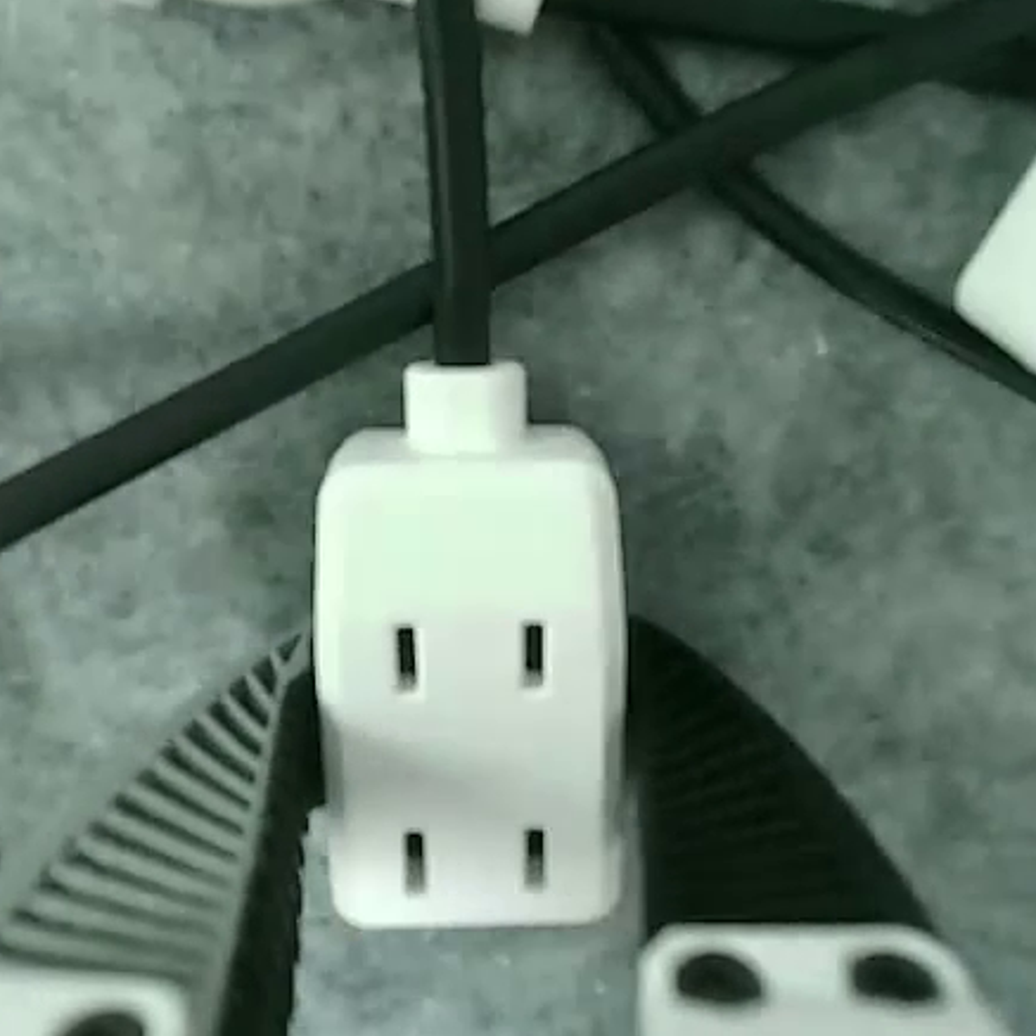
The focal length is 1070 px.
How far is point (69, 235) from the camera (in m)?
0.11
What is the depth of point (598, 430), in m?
0.12
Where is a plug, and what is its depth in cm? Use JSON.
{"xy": [472, 608], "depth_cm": 9.7}
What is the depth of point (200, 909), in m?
0.08
